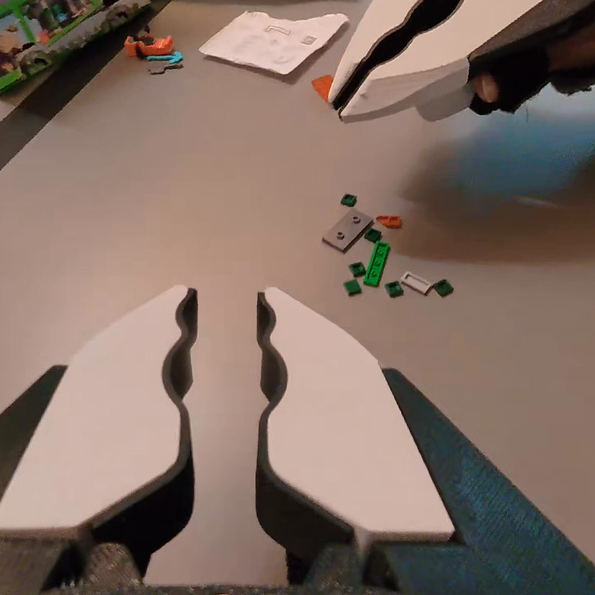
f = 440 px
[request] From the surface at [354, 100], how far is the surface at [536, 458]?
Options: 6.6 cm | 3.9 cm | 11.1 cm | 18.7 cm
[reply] 18.7 cm
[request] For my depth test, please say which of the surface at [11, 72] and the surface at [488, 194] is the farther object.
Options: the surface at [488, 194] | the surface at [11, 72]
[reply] the surface at [11, 72]
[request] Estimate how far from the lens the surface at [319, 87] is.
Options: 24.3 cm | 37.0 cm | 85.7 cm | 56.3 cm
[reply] 37.0 cm
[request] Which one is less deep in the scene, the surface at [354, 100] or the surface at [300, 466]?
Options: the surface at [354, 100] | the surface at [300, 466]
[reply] the surface at [300, 466]
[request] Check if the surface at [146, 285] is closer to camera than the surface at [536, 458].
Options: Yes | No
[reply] No
